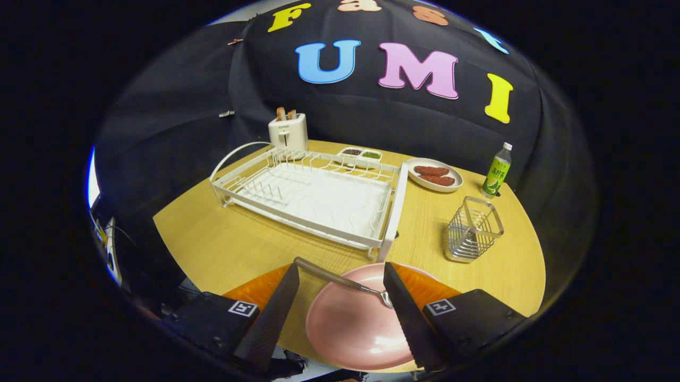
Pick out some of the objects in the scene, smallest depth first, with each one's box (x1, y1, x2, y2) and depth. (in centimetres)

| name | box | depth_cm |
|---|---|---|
| metal spoon | [293, 257, 394, 309] | 21.9 |
| white dish rack | [209, 142, 407, 262] | 38.1 |
| white divided dish | [337, 146, 382, 168] | 42.1 |
| white toaster | [268, 113, 309, 151] | 49.9 |
| red sausage | [414, 166, 449, 177] | 51.8 |
| white divided dish | [404, 158, 463, 193] | 54.7 |

